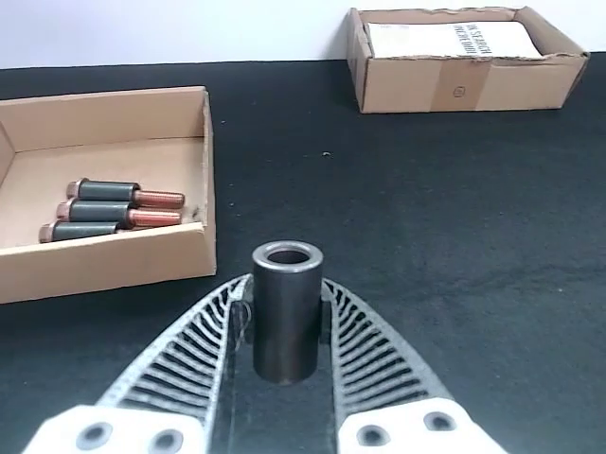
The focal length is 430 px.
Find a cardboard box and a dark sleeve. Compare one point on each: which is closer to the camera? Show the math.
Cardboard box: at (114, 255), depth ≈ 23.7 cm
Dark sleeve: at (287, 312), depth ≈ 11.8 cm
Comparison: 11.8 < 23.7
Answer: dark sleeve
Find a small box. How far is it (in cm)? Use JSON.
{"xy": [464, 67], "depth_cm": 36.2}
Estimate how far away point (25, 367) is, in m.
0.232
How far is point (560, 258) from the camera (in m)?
0.267
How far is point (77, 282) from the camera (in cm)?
24.9
